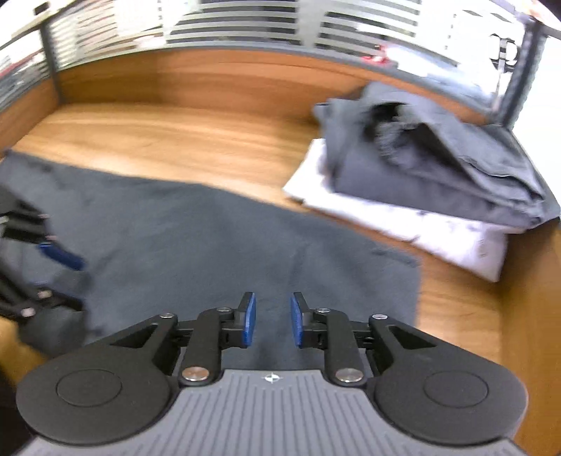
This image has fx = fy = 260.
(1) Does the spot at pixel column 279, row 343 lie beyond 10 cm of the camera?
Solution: Yep.
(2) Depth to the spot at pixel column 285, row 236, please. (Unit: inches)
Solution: Approximately 8.9 in.
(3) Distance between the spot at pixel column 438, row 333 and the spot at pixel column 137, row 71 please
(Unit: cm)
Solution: Roughly 67.5 cm in a straight line.
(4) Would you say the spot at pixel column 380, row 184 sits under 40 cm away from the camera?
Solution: Yep.
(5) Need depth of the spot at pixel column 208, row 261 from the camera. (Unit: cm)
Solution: Close to 21.5 cm.
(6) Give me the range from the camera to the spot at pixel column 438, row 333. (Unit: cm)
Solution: That's 20.7 cm.
